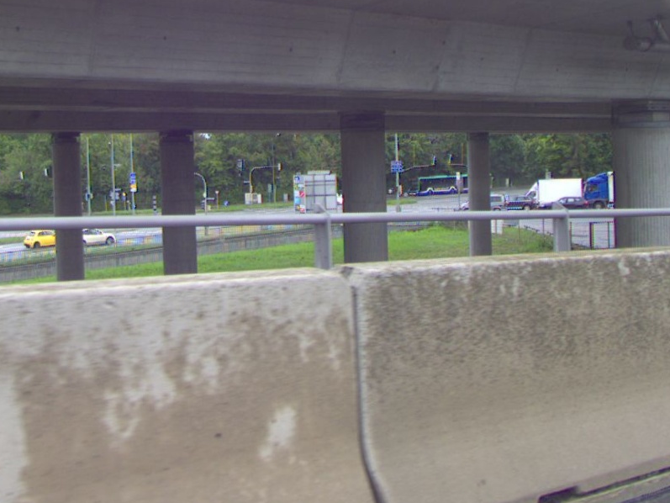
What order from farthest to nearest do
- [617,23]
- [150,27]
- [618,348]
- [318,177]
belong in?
[318,177] → [617,23] → [150,27] → [618,348]

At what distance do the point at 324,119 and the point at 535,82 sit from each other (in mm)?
17378

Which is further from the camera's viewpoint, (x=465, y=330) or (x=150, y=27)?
(x=150, y=27)

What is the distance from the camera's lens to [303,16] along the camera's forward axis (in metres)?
11.4

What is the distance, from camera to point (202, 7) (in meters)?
10.3

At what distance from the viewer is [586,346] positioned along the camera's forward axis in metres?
4.37

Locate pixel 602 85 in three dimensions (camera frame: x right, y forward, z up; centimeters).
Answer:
(489, 1655, 302)

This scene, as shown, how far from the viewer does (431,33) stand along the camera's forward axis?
13.1 m

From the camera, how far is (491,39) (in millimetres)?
14118

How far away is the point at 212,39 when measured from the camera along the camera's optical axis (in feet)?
34.6

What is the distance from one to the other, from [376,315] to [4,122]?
23.0 m

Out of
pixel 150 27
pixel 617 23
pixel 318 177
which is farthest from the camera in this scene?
pixel 318 177

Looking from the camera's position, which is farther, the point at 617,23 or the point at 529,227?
the point at 529,227

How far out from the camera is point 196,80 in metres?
11.1

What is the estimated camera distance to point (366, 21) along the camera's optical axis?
12163mm

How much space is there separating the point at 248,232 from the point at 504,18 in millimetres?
57867

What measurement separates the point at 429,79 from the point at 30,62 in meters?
6.73

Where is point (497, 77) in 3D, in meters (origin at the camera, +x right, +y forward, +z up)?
(2.67, 14.58, 2.84)

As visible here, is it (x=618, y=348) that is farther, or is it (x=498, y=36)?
(x=498, y=36)

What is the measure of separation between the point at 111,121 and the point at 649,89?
15835mm

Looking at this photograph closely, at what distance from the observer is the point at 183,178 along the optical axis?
28206 mm

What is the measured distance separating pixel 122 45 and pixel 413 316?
7.30 metres

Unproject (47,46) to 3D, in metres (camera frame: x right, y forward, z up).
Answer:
(-3.33, 9.09, 2.28)
